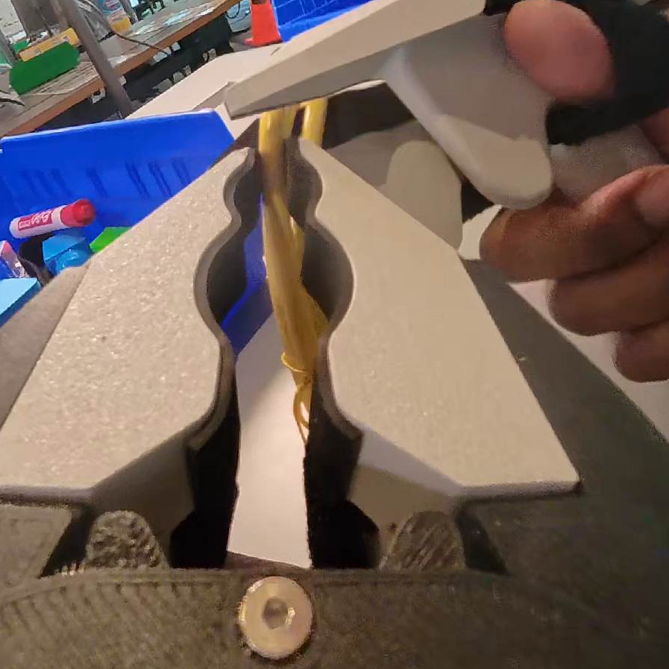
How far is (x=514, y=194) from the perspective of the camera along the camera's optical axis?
140mm

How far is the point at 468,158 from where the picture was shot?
0.14 meters

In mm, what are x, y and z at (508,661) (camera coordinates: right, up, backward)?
(13, -25, -56)

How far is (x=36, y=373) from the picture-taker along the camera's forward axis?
7.6 cm

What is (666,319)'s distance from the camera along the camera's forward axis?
0.18 metres

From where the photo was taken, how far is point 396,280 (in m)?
0.09

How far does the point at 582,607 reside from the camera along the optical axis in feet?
0.21

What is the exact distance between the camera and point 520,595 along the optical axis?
0.06 m

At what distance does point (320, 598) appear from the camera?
0.06 metres

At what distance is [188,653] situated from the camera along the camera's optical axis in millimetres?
54
